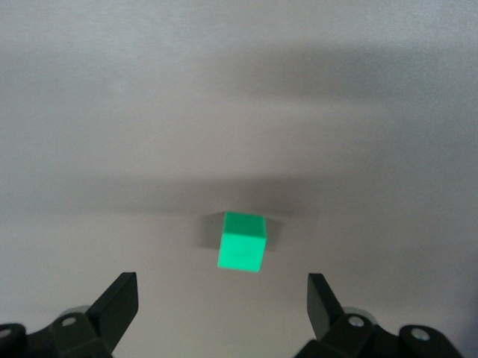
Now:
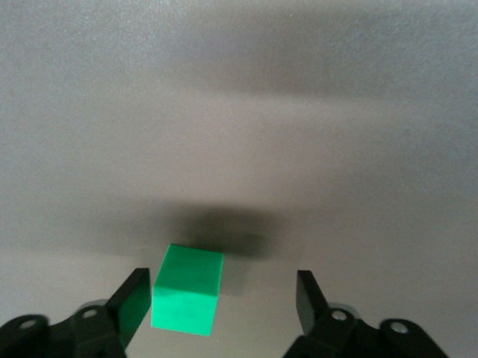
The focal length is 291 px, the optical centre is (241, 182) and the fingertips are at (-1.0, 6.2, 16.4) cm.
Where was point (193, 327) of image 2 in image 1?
[248, 264]
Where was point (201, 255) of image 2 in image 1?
[248, 216]
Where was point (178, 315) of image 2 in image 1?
[237, 255]
